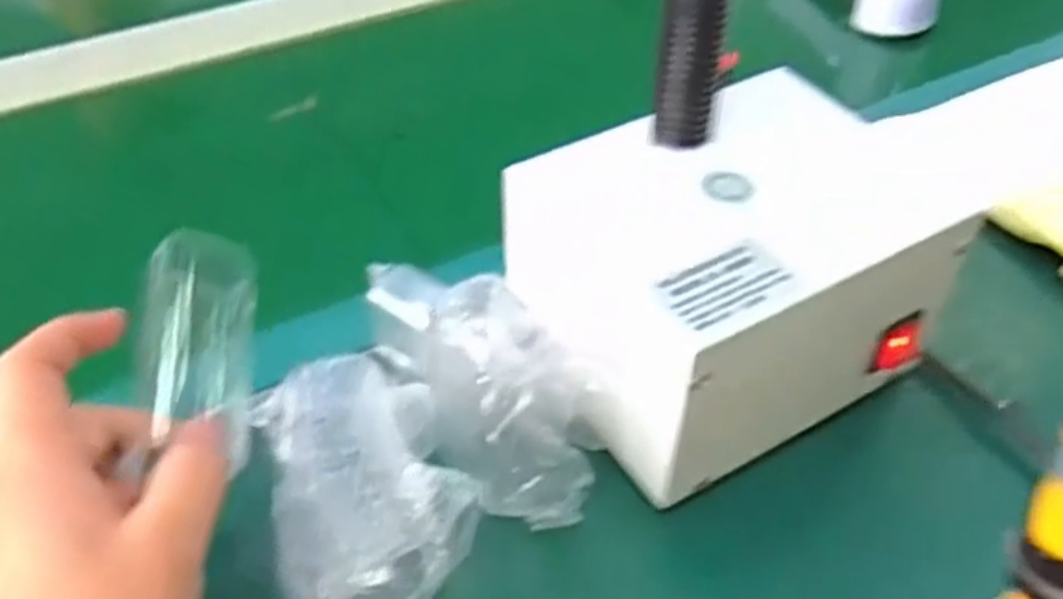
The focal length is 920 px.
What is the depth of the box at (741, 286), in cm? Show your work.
Edge pixels: (587, 415), (980, 194)
Real span ≈ 20.5 cm
Apparent span = √((980 − 587)² + (415 − 194)²) = 451 px
Depth = focal length × real span ÷ apparent span = 920 × 20.5 ÷ 451 = 41.8 cm
